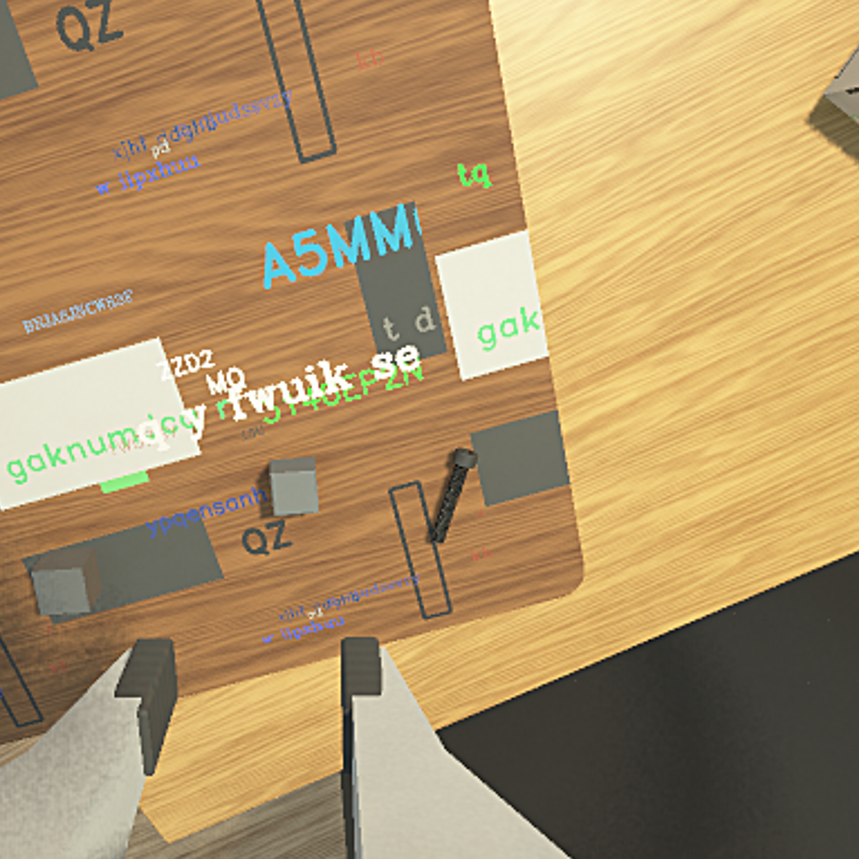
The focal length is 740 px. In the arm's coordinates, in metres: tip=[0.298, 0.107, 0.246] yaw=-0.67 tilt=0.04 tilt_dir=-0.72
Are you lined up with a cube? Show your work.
Cube: at (66, 582)
Spot straight below the gripper: (283, 351)
Error right in the image ≈ -0.113 m
Error up in the image ≈ -0.111 m
Image right, in the arm's axes = (cos(yaw), sin(yaw)) = (cos(-0.67), sin(-0.67)) = (0.784, -0.621)
Image up, in the arm's axes = (-sin(yaw), cos(yaw)) = (0.621, 0.784)
Move = error right × image right + error up × image up = -0.113 × (0.784, -0.621) + (-0.111) × (0.621, 0.784) = (-0.158, -0.017) m
Goal = tip + move = (0.298, 0.107) + (-0.158, -0.017) = (0.140, 0.090) m
Length of the move = √((-0.158)² + (-0.017)²) = 0.159 m
Lined up (within 0.02 m)? 0.159 ≥ 0.02, so no
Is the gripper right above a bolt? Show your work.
Bolt: at (454, 492)
Spot straight below the gripper: (283, 351)
Error right in the image ≈ 0.086 m
Error up in the image ≈ -0.072 m
Image right, in the arm's axes = (cos(yaw), sin(yaw)) = (cos(-0.67), sin(-0.67)) = (0.784, -0.621)
Image up, in the arm's axes = (-sin(yaw), cos(yaw)) = (0.621, 0.784)
Move = error right × image right + error up × image up = 0.086 × (0.784, -0.621) + (-0.072) × (0.621, 0.784) = (0.023, -0.110) m
Goal = tip + move = (0.298, 0.107) + (0.023, -0.110) = (0.321, -0.003) m
Length of the move = √(0.023² + (-0.110)²) = 0.112 m
Lined up (within 0.02 m)? 0.112 ≥ 0.02, so no
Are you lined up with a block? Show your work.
Block: at (294, 485)
Spot straight below the gripper: (283, 351)
Error right in the image ≈ 0.004 m
Error up in the image ≈ -0.062 m
Image right, in the arm's axes = (cos(yaw), sin(yaw)) = (cos(-0.67), sin(-0.67)) = (0.784, -0.621)
Image up, in the arm's axes = (-sin(yaw), cos(yaw)) = (0.621, 0.784)
Move = error right × image right + error up × image up = 0.004 × (0.784, -0.621) + (-0.062) × (0.621, 0.784) = (-0.035, -0.051) m
Goal = tip + move = (0.298, 0.107) + (-0.035, -0.051) = (0.263, 0.056) m
Length of the move = √((-0.035)² + (-0.051)²) = 0.062 m
Lined up (within 0.02 m)? 0.062 ≥ 0.02, so no
